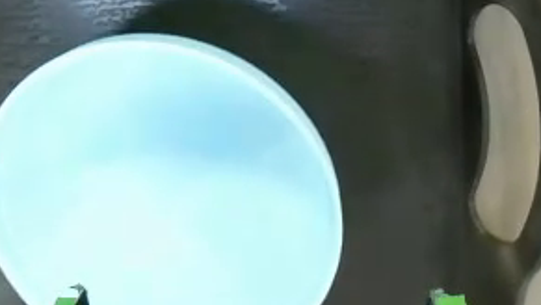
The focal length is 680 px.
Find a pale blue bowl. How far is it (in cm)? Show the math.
Location: (157, 203)
Endpoints: (4, 100), (323, 302)
Span in pixels = √((323 - 4)² + (302 - 100)²) = 378 px
True span ≈ 11.2 cm
Distance = focal length × true span / span in pixels = 680 × 11.2 / 378 = 20.1 cm
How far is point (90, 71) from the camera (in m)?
0.183
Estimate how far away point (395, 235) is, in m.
0.250
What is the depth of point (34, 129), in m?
0.192
